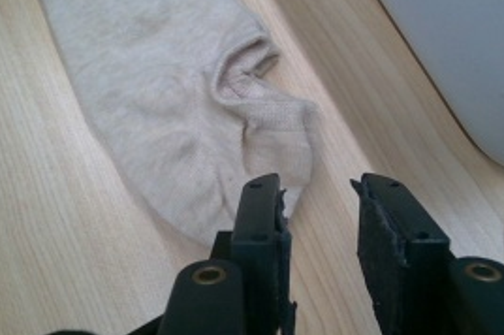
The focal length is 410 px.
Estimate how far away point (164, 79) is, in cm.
18.7
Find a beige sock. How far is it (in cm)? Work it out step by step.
Position in the image: (168, 51)
Edges: (92, 129), (258, 22)
Size in pixels = √((258 − 92)² + (129 − 22)²) = 197 px
Actual size ≈ 9.1 cm
Depth = focal length × actual size ÷ size in pixels = 410 × 9.1 ÷ 197 = 18.9 cm
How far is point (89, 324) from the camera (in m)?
0.163
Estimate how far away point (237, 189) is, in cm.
17.6
